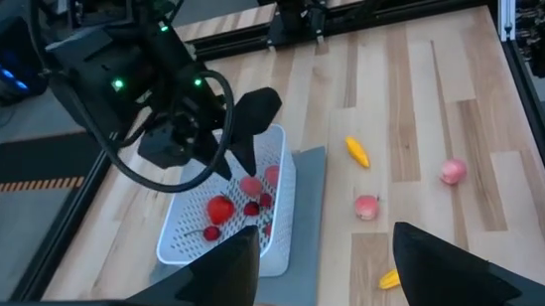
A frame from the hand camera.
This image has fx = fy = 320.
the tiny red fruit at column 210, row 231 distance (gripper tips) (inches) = 14.6
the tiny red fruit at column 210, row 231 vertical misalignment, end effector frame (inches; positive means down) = 6.5
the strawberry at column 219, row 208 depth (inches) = 18.0
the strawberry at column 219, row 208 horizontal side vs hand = left
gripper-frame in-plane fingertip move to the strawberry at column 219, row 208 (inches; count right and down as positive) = (-4.7, 5.4)
